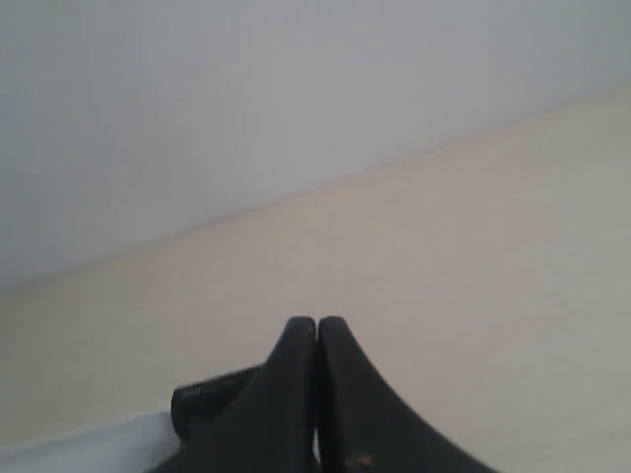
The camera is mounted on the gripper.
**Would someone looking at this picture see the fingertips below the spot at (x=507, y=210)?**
yes

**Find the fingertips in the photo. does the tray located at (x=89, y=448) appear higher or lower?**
lower

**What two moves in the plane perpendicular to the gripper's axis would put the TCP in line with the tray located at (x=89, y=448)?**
7.3 inches to the left, 9.8 inches down

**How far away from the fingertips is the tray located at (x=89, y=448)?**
14.9 inches

